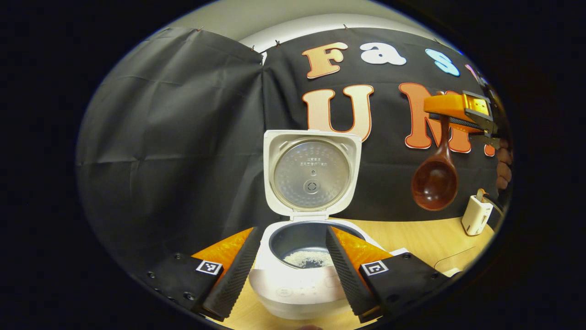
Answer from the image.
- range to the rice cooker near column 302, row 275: 13.1 centimetres
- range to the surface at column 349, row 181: 35.4 centimetres
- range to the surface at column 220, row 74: 58.0 centimetres
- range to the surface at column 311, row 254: 32.8 centimetres
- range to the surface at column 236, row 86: 66.6 centimetres
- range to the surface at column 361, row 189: 56.8 centimetres
